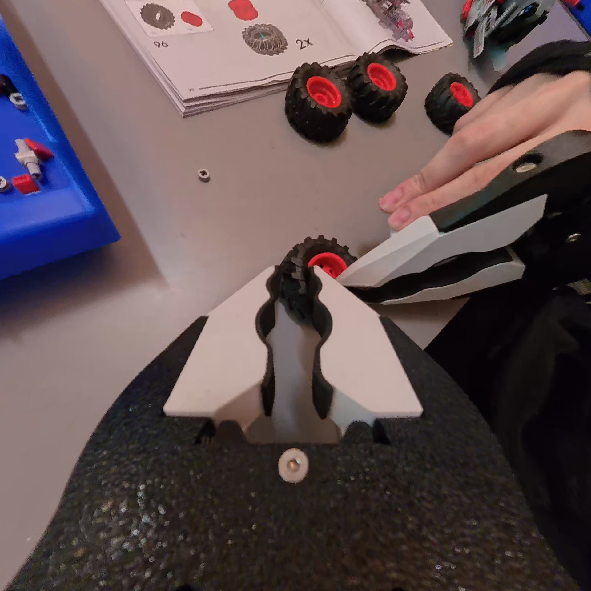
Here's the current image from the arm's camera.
Looking at the open instruction booklet at x=256, y=41 and the blue parts bin at x=38, y=208, the one further back is the open instruction booklet.
Comparing how far the part-built model at x=499, y=16 and the grey table at x=224, y=208 are from the camera, the nearer is the grey table.
The open instruction booklet at x=256, y=41 lies at a distance from the blue parts bin at x=38, y=208 of about 230 millimeters.
Of pixel x=384, y=123 and pixel x=135, y=78, the one in front from the camera's view is pixel x=135, y=78.
